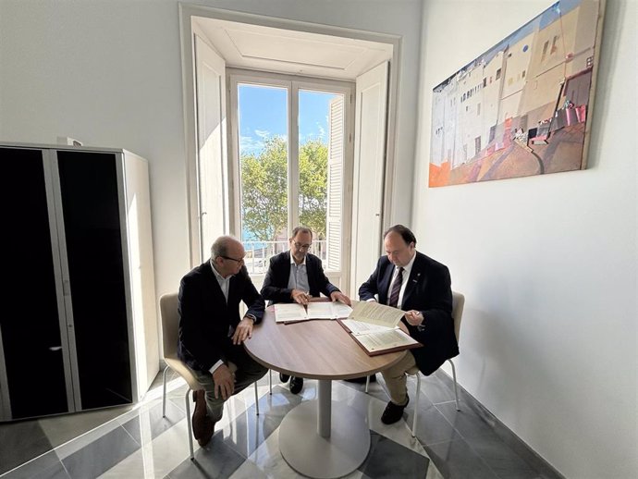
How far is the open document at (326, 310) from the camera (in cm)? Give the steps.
Edge pixels: (306, 310), (351, 310)
Actual span ≈ 27.3 cm
Span in pixels = 351 − 306 = 45 px
Focal length ≈ 290 px
Distance from the camera = focal length × actual span ÷ span in pixels = 290 × 27.3 ÷ 45 = 175.9 cm
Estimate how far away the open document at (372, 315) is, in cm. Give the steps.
Edge pixels: (352, 307), (401, 318)
Actual span ≈ 26.5 cm
Span in pixels = √((401 − 352)² + (318 − 307)²) = 50 px
Distance from the camera = focal length × actual span ÷ span in pixels = 290 × 26.5 ÷ 50 = 153.7 cm
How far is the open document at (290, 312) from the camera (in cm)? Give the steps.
Edge pixels: (274, 313), (307, 312)
Actual span ≈ 19.4 cm
Span in pixels = √((307 − 274)² + (313 − 312)²) = 33 px
Distance from the camera = focal length × actual span ÷ span in pixels = 290 × 19.4 ÷ 33 = 170.5 cm
